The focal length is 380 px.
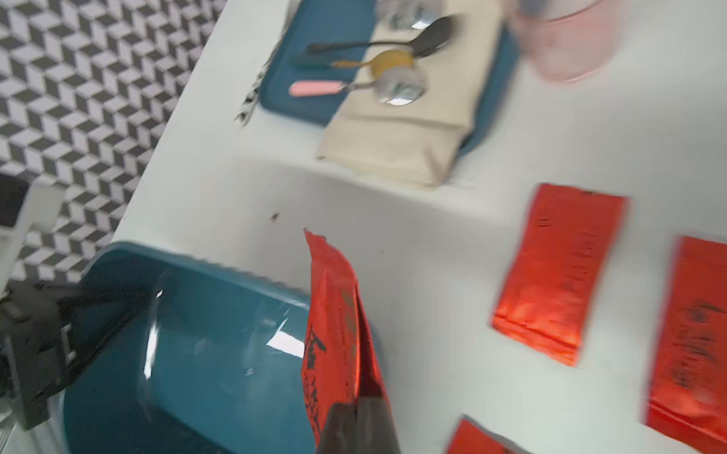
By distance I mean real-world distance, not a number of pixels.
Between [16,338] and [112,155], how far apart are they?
0.459m

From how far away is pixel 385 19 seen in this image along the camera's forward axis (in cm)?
39.3

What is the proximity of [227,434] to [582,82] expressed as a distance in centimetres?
38.3

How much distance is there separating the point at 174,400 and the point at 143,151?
0.460 m

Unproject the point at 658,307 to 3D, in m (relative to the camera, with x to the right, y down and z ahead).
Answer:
(0.168, 0.042, 0.246)

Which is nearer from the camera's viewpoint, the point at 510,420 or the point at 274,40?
the point at 510,420

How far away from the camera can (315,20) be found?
0.462m

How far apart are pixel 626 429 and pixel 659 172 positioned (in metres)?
0.147

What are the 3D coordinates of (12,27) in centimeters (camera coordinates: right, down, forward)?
(-48.5, -25.6, 43.9)

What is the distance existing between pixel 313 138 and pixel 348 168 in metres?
0.065

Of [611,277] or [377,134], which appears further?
[377,134]

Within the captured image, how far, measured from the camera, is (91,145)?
55.5cm

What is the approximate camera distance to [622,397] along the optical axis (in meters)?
0.241

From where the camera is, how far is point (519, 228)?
0.289m

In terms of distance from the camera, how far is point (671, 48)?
28.3 centimetres

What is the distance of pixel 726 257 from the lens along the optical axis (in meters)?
0.236

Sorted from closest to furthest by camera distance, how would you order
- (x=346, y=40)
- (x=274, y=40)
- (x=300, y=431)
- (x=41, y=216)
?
(x=41, y=216) < (x=300, y=431) < (x=346, y=40) < (x=274, y=40)

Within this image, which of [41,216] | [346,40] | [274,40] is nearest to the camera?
[41,216]

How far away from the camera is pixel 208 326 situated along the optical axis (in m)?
0.317

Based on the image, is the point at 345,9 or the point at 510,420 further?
the point at 345,9

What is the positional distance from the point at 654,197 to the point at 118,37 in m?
0.710

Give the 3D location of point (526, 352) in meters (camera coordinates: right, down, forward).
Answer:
(0.102, 0.074, 0.266)

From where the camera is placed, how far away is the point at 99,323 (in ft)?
0.929
